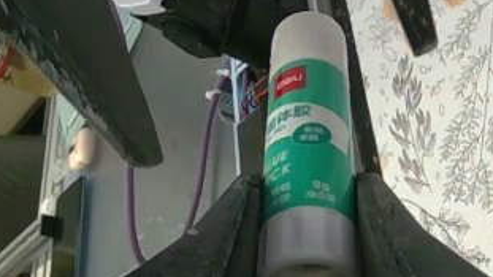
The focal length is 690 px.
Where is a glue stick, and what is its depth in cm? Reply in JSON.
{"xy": [309, 266], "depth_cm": 12.1}
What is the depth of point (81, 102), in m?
0.15
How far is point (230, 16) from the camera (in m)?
0.56
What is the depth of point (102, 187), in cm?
84.4
